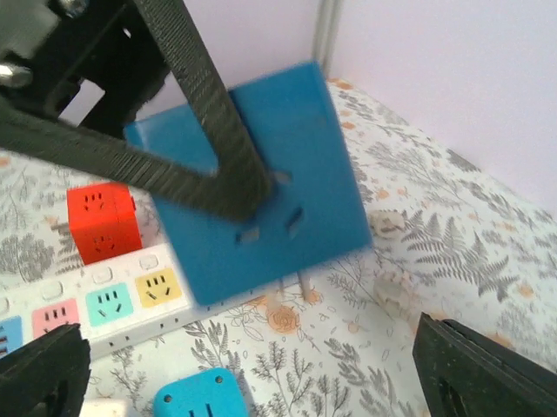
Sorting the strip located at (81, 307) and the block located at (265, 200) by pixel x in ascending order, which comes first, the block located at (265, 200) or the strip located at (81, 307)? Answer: the strip
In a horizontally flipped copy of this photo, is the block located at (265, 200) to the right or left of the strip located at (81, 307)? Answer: left
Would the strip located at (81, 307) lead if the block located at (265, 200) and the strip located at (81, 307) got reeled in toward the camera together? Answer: no
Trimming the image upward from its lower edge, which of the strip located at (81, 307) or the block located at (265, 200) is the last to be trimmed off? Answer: the block
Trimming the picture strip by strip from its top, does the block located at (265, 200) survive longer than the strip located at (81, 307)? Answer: no
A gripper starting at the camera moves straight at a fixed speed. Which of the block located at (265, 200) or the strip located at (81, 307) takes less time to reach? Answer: the block
